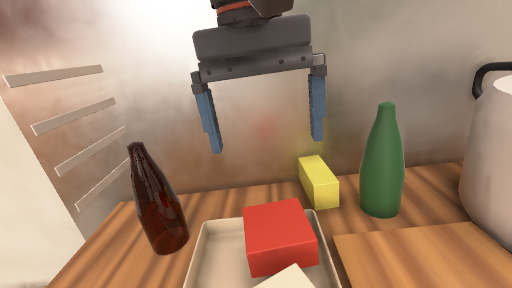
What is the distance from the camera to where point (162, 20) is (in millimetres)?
429

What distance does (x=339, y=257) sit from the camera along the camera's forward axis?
13.37 inches

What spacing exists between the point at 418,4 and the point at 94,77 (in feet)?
2.116

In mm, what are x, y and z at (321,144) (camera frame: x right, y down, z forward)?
(152, 1, 528)

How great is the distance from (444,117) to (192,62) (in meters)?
0.555

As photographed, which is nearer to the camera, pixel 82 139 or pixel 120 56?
pixel 120 56

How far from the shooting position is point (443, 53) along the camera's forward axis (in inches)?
17.70

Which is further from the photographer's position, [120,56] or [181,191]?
[181,191]

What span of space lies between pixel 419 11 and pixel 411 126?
229 millimetres

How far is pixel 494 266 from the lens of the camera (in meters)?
0.292

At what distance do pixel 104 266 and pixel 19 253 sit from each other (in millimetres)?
1377

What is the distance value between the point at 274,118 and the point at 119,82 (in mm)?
335

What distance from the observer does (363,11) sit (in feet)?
1.383

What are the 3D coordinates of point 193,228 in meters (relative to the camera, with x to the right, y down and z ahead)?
(-0.125, 0.169, 0.454)

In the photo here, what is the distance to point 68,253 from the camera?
123.7 centimetres

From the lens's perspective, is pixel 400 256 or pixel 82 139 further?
pixel 82 139

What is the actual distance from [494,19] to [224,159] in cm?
59.9

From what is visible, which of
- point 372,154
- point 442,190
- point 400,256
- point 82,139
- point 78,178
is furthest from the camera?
point 78,178

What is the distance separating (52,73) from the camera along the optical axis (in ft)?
0.866

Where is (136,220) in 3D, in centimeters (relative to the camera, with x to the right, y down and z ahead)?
(-26.4, 16.9, 50.3)

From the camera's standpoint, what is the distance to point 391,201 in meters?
0.390

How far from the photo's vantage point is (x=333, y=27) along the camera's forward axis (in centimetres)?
43.2

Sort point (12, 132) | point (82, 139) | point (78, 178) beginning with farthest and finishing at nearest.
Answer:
point (12, 132)
point (78, 178)
point (82, 139)
